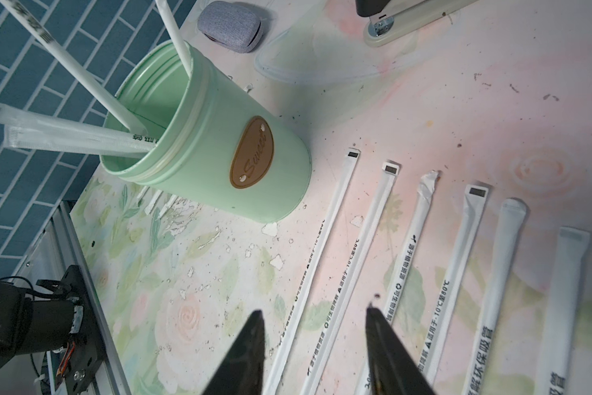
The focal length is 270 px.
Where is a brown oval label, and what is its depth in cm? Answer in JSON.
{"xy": [251, 152], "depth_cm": 21.9}
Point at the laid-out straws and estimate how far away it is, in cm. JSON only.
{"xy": [504, 248], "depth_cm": 19.2}
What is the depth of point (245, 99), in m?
0.221
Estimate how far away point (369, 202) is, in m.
0.254
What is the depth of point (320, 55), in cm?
35.1
